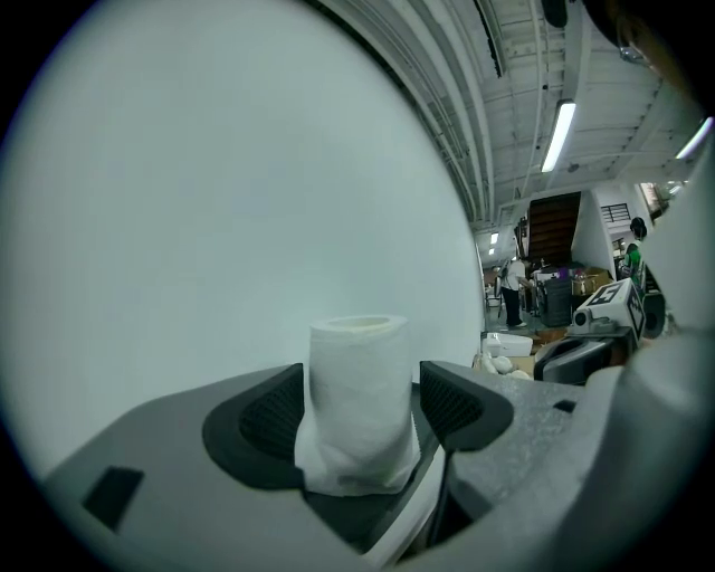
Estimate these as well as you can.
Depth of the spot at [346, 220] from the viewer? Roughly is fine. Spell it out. Nineteen centimetres
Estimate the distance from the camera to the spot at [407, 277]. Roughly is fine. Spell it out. Thirty centimetres
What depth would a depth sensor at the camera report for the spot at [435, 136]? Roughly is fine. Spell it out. One hundred twenty-four centimetres
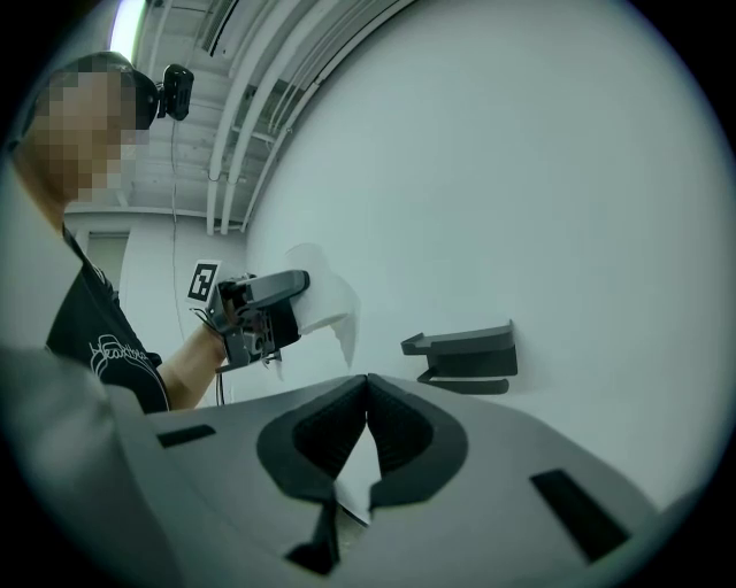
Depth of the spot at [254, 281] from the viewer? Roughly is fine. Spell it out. Eighteen centimetres
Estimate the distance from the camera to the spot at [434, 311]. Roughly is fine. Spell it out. Thirty-three centimetres
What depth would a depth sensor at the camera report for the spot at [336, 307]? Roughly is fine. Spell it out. Nineteen centimetres
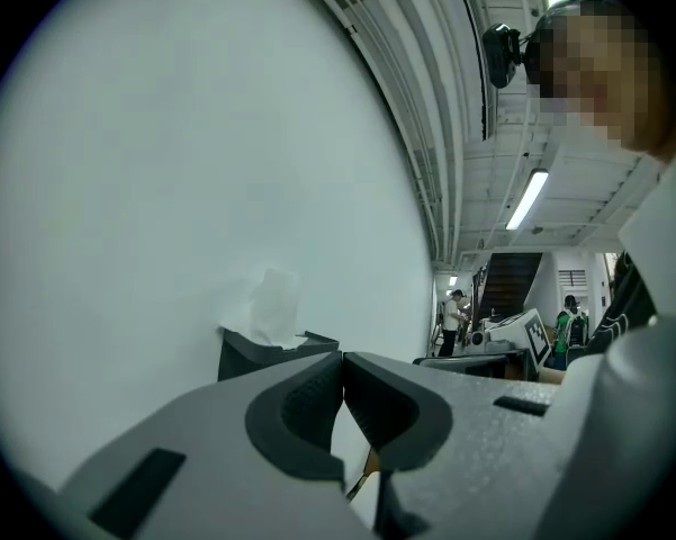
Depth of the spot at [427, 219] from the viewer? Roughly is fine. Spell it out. Two hundred thirty-seven centimetres
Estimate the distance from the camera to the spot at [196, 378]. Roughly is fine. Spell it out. Sixteen centimetres
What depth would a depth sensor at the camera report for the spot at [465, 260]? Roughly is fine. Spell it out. Three hundred fifty-two centimetres
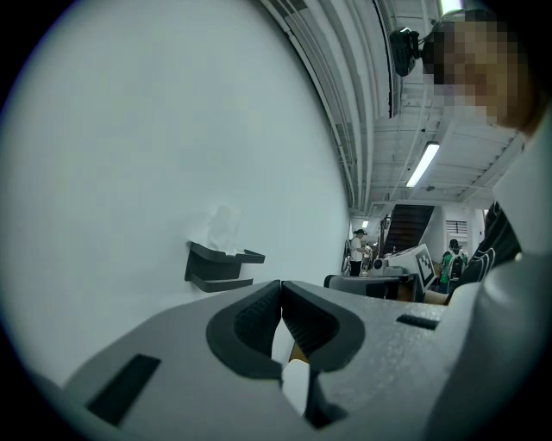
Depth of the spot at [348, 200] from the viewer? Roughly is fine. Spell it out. Three hundred sixteen centimetres
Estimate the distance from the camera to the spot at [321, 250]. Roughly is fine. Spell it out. One hundred nineteen centimetres
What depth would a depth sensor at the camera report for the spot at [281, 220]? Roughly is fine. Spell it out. Fifty-eight centimetres
